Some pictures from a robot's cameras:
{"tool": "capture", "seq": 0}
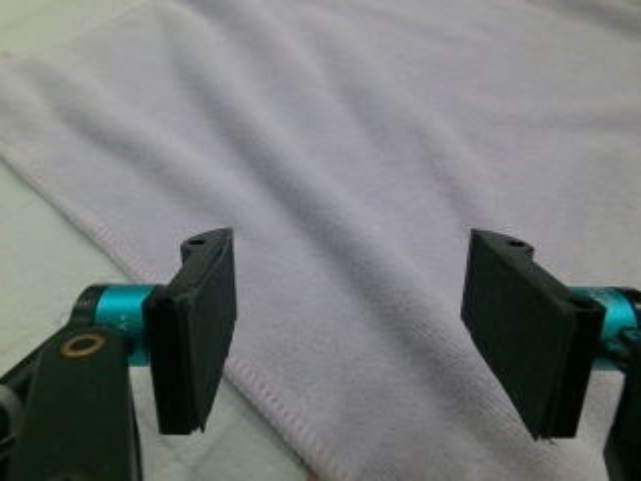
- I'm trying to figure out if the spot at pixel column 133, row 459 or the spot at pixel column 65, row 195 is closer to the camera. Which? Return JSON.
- {"answer": "spot at pixel column 133, row 459"}
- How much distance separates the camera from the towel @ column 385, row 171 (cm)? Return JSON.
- {"answer_cm": 18.6}
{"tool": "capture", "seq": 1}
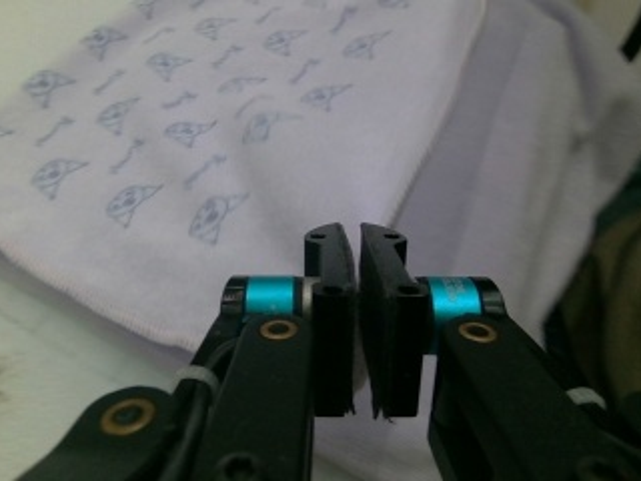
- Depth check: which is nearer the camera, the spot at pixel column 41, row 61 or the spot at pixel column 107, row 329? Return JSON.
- {"answer": "spot at pixel column 107, row 329"}
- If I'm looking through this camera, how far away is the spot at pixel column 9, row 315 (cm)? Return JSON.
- {"answer_cm": 19.1}
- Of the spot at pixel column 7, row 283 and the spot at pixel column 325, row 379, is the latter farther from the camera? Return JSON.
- {"answer": false}
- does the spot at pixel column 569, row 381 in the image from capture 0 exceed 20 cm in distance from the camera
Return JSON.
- {"answer": false}
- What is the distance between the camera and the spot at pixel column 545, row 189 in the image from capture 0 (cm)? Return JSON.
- {"answer_cm": 18.4}
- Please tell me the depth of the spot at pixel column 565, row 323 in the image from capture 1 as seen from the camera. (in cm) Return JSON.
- {"answer_cm": 28.5}
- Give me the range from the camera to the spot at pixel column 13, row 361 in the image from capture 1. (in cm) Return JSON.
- {"answer_cm": 17.8}
